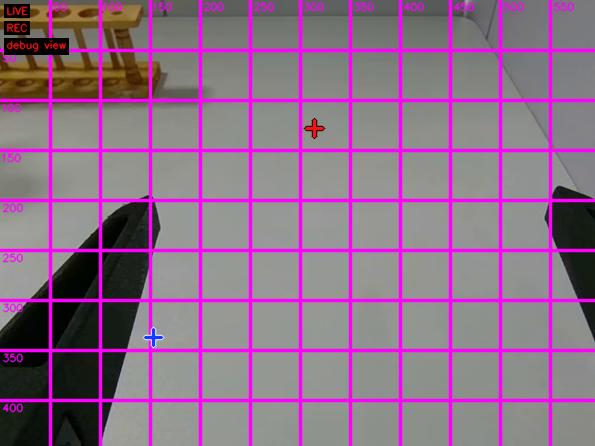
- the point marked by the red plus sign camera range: 53.1 cm
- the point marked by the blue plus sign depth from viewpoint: 31.9 cm
